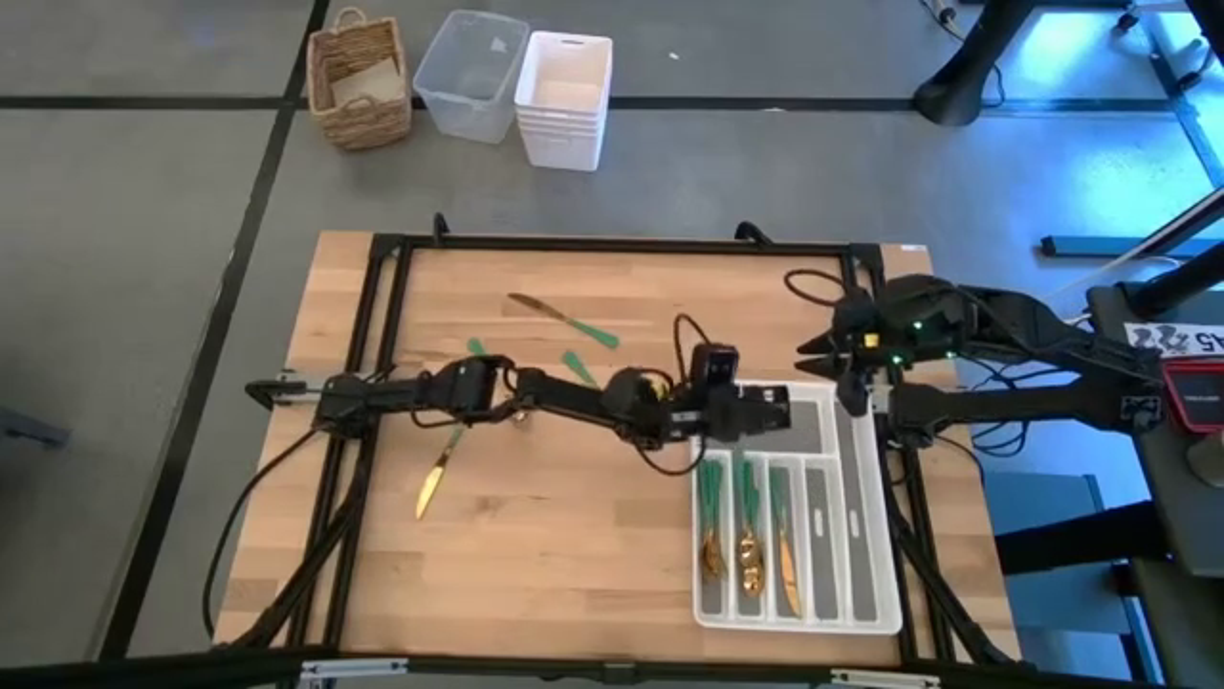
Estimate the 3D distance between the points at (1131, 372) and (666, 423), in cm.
52.5
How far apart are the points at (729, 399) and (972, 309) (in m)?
0.283
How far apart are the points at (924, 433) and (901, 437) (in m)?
0.033
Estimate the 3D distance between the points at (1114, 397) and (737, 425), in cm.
50.0
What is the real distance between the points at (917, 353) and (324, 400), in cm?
82.5
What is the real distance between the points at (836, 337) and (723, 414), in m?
0.225
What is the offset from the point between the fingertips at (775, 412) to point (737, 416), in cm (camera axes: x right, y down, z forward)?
-3.4, 0.8, 3.0
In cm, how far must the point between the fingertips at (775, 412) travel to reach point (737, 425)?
4.7
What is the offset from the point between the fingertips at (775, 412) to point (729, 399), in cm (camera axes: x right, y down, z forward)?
-4.1, -1.1, 4.0
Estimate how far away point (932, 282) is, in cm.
65.1
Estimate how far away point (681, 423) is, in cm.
69.6
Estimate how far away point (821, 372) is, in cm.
80.5
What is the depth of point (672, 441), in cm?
66.8
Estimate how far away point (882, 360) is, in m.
0.747
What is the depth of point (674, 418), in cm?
67.9
